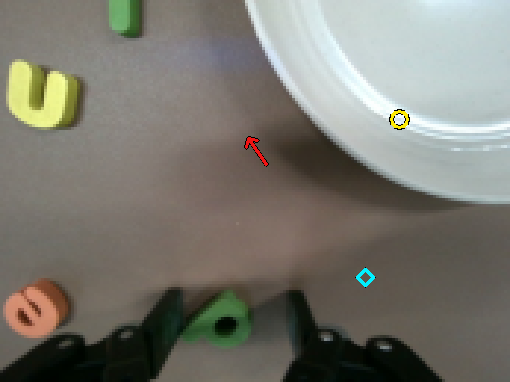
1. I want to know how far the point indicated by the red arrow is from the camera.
13 centimeters
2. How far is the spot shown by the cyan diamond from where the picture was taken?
15 centimeters
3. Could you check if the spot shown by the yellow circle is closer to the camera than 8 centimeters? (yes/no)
No
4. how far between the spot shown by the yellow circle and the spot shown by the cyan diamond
7 centimeters
